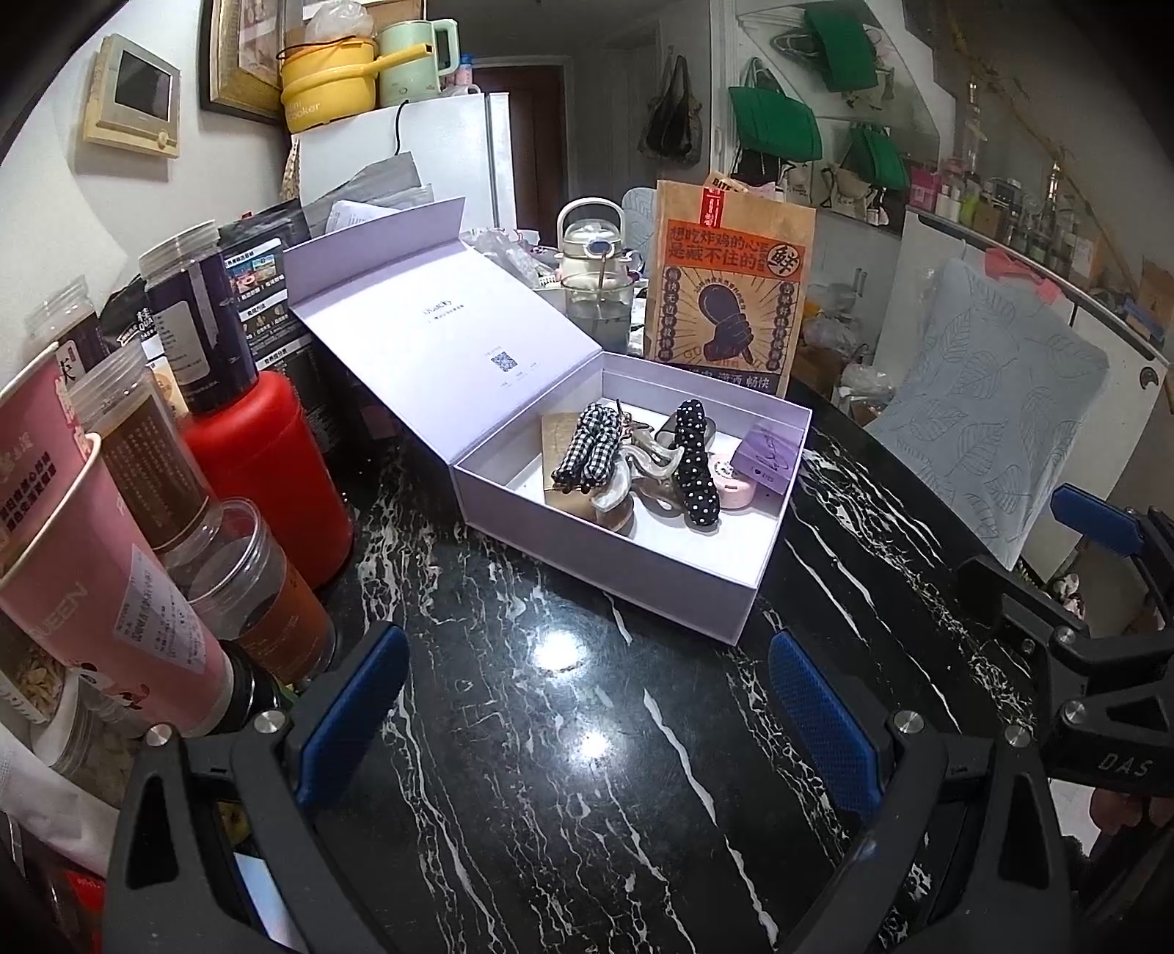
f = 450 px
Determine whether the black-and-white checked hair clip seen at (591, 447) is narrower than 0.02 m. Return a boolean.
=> False
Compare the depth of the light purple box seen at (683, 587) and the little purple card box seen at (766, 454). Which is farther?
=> The little purple card box
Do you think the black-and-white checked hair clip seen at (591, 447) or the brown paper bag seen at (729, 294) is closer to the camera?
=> The black-and-white checked hair clip
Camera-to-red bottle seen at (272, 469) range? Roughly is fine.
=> About 0.23 m
